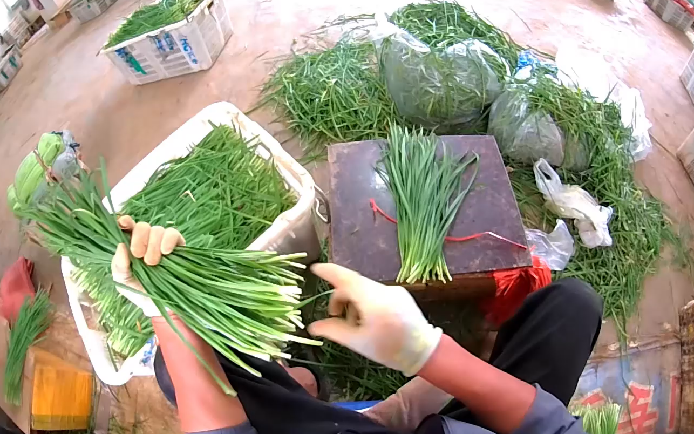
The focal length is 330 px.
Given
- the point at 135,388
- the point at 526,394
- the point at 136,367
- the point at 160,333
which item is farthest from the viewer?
the point at 135,388

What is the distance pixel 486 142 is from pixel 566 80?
753 millimetres

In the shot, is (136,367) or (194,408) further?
(136,367)

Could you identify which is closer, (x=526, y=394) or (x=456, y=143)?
(x=526, y=394)

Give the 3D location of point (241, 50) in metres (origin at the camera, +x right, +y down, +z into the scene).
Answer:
(-0.550, -0.891, 1.533)

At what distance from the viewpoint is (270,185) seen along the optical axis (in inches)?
29.85

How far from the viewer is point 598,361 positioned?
755 millimetres

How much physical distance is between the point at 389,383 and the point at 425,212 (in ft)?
1.437

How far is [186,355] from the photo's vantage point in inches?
14.31

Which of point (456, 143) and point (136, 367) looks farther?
point (456, 143)

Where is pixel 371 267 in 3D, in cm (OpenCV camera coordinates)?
(5.0, 10.3, 68.0)

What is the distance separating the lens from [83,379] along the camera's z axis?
0.805m

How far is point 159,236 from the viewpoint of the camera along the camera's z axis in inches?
13.96

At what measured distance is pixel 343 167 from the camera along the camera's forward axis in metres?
0.808

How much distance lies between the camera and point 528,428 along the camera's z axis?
0.966 feet

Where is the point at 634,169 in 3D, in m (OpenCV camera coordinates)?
(1.209, -0.245, 0.998)

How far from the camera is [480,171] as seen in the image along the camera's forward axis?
76.5 cm

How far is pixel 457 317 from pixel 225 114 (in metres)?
0.834

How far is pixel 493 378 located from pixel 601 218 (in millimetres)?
809

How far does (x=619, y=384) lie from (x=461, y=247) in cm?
78.6

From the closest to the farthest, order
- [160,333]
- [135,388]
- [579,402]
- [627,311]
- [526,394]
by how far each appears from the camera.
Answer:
[526,394], [160,333], [579,402], [627,311], [135,388]

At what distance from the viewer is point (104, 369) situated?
551mm

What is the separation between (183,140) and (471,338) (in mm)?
977
